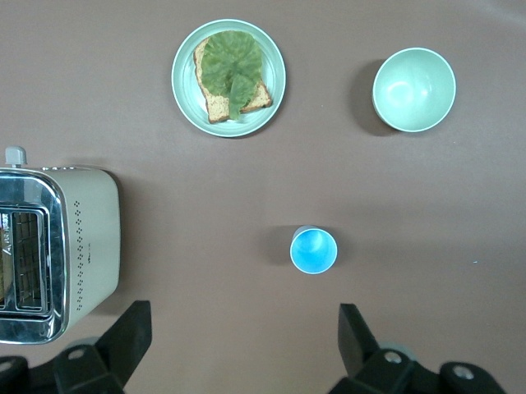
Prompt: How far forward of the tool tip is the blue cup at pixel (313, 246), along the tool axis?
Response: approximately 424 millimeters

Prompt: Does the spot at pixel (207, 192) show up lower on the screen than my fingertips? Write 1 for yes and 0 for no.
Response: 0

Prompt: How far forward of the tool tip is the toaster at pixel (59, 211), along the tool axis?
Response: approximately 270 millimeters

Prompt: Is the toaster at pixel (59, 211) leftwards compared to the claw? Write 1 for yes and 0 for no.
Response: 1

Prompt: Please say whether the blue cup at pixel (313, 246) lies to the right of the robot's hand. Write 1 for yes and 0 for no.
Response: 1

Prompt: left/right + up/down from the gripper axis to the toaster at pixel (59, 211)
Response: left 272 millimeters / up 24 millimeters

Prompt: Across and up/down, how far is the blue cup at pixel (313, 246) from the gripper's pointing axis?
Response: right 98 millimeters / down 61 millimeters

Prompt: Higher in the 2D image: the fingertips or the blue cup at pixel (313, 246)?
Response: the blue cup at pixel (313, 246)

